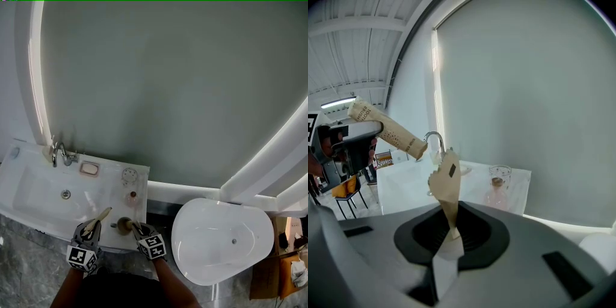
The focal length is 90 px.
Is the brown paper wrapper seen at (387,135) or pixel (472,115) the nearer one?
brown paper wrapper seen at (387,135)
Of the two, pixel (472,196) and pixel (465,76), which is closest to the camera?
pixel (472,196)
Depth to pixel (395,88), please. Measure in centimetres. Leave out the unit.
168.6
Give the 3D distance separating pixel (395,88) and the brown paper wrapper seen at (387,135). Measure in centimetres. Leave out the unit.
272.8
